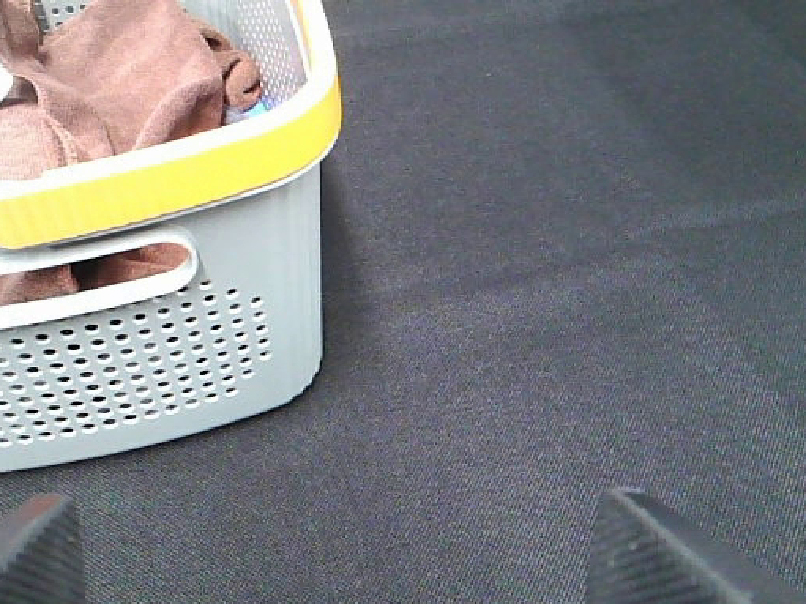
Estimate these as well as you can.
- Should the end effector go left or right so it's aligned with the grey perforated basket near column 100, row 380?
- Left
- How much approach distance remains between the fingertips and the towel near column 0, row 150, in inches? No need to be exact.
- Around 14 in
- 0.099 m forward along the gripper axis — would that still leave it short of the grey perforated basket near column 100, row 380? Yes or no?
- Yes
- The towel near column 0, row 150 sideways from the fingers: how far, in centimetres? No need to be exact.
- Left 18 cm
